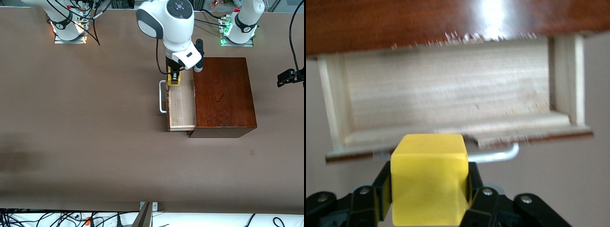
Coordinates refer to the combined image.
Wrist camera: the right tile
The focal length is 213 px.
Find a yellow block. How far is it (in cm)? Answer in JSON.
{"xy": [429, 183], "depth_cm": 13.4}
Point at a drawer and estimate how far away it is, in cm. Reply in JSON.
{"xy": [451, 95], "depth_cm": 30.7}
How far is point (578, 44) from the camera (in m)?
0.251
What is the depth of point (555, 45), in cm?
29.2
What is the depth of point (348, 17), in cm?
21.2
